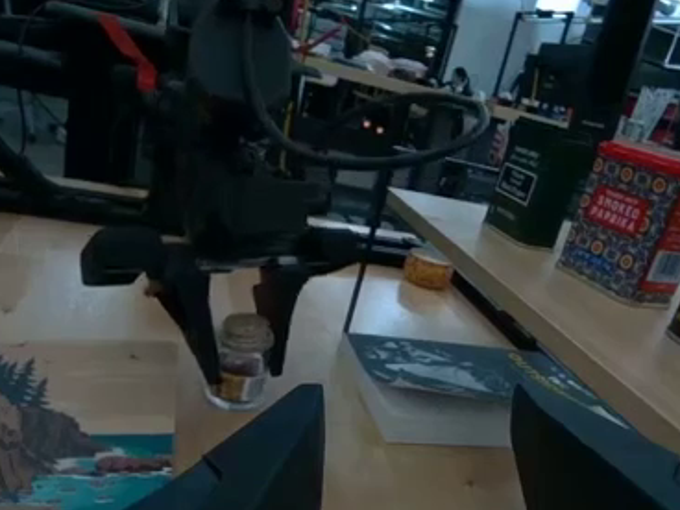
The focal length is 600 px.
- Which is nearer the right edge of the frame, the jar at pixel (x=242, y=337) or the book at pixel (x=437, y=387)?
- the book
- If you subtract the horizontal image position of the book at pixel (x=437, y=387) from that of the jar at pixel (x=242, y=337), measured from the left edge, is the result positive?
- no
